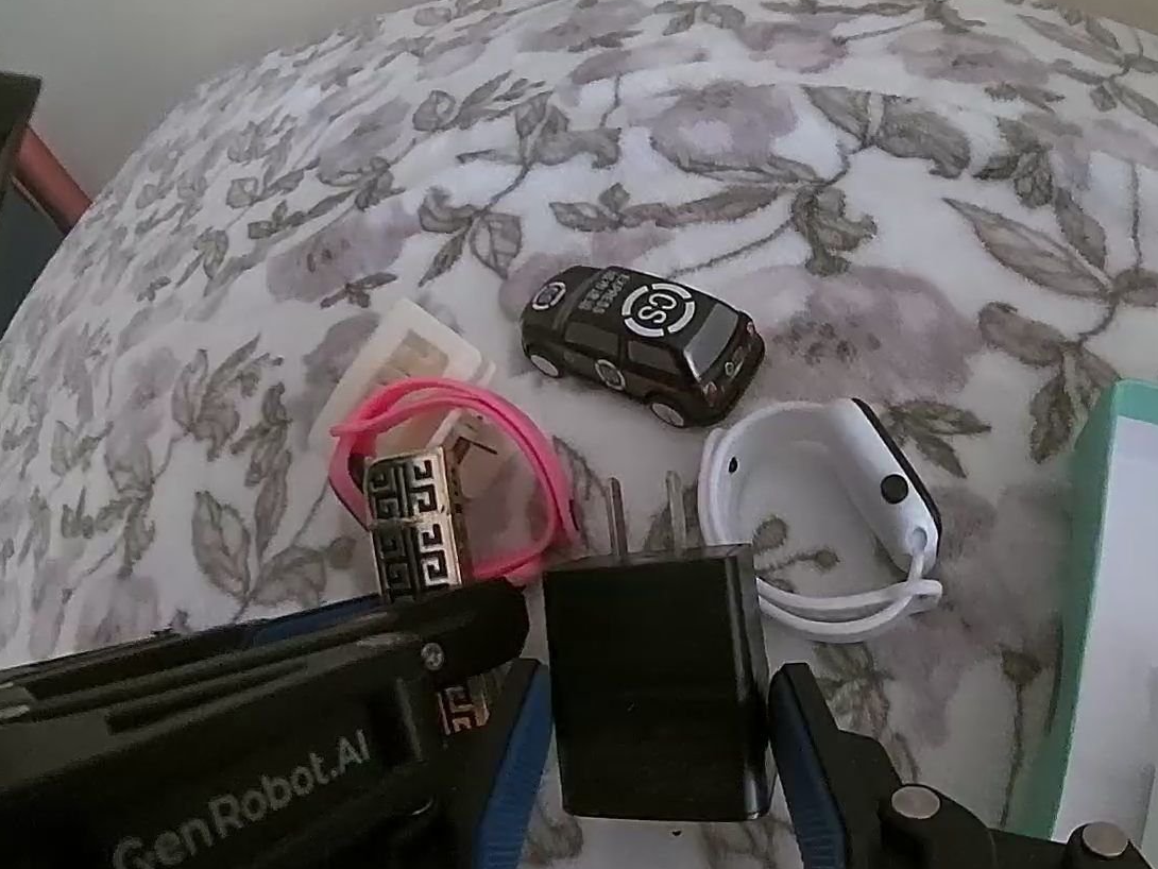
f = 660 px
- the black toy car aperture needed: 3 centimetres.
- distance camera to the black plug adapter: 11 centimetres.
